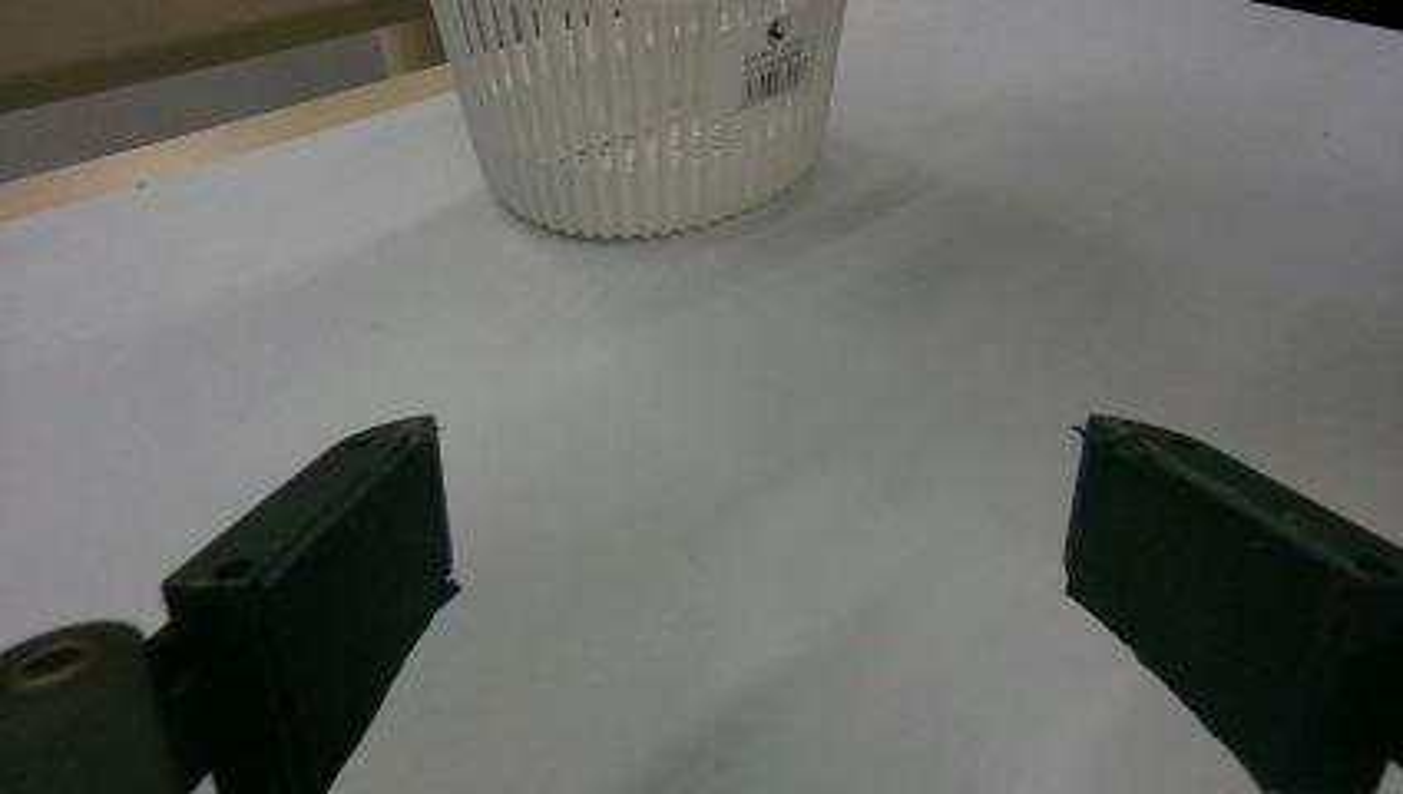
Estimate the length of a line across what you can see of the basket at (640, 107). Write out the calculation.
True size ≈ 13.3 cm
Opposite edges: (468, 119), (825, 119)
Size in the image = 825 - 468 = 357 px
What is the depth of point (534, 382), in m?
0.224
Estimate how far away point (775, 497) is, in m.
0.192
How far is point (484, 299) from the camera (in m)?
0.254
